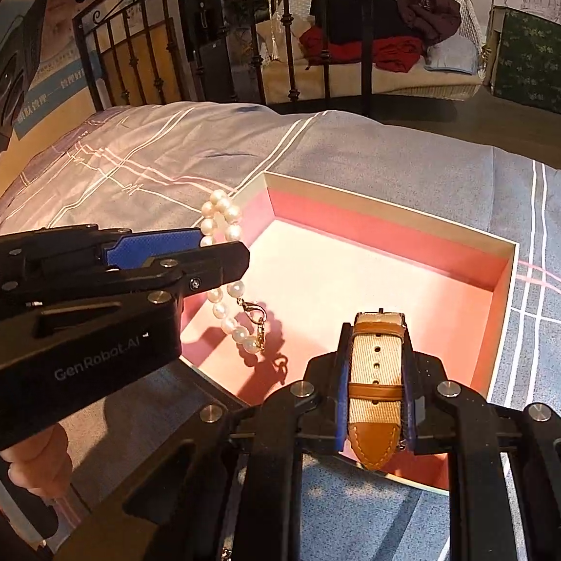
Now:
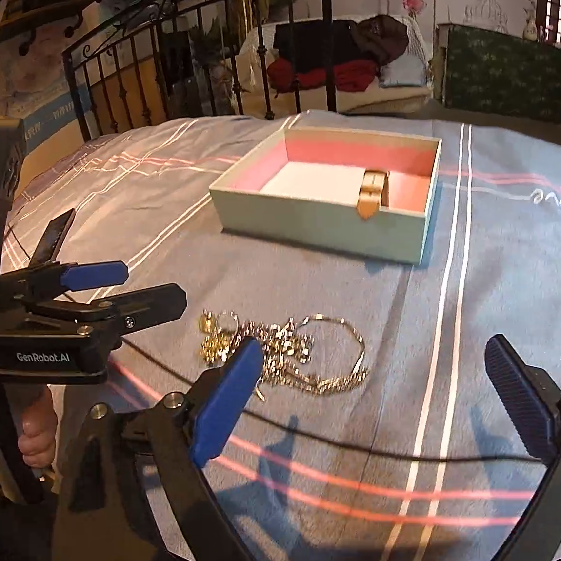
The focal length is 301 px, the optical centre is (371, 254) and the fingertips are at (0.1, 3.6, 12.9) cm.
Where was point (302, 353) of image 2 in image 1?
out of view
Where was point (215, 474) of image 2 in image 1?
out of view
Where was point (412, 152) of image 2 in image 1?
[465, 251]
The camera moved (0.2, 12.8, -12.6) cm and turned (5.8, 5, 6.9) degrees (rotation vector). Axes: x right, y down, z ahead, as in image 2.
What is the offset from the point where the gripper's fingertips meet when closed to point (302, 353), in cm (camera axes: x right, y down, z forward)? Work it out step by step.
Same point in image 1: out of view, so can't triangulate
Estimated depth ≈ 17.8 cm
Right of the camera ≈ -4.3 cm
Down from the camera ≈ 6.3 cm
From the fingertips = (right, down, depth) - fingertips = (-4.3, 6.3, 17.8) - (0.1, 3.6, 12.9) = (-4.4, 2.7, 4.9) cm
Would closing now pinch that exact spot? no
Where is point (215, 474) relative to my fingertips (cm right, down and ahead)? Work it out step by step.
Same point in image 1: out of view, so can't triangulate
Estimated depth ≈ 10.9 cm
Right of the camera ≈ -8.2 cm
Down from the camera ≈ 11.5 cm
From the fingertips = (right, down, depth) - fingertips = (-8.2, 11.5, 10.9) - (0.1, 3.6, 12.9) = (-8.3, 7.9, -2.0) cm
Would closing now pinch that exact spot? no
